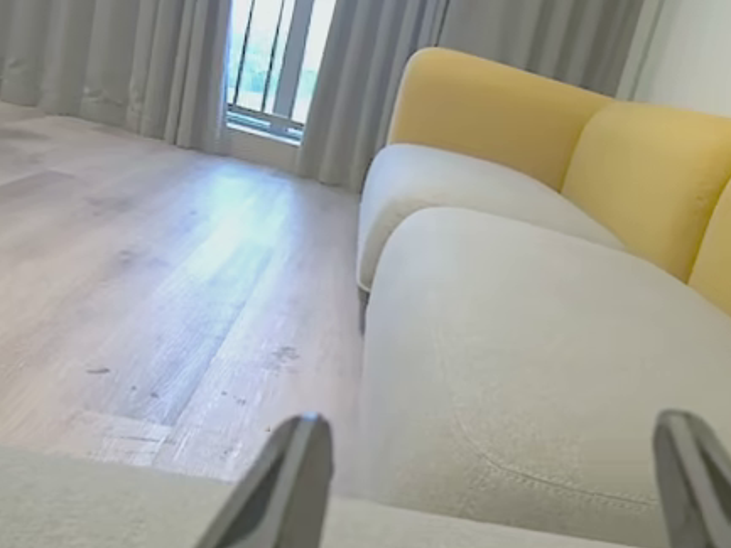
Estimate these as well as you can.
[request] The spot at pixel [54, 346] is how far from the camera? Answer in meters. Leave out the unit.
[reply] 1.424
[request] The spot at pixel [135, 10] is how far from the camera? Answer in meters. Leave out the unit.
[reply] 3.551
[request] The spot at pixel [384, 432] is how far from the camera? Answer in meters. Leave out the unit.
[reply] 0.796
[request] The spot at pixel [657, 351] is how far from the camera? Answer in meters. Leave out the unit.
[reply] 0.842
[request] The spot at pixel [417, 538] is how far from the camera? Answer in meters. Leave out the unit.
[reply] 0.386
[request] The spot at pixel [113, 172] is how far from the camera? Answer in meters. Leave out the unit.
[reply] 2.837
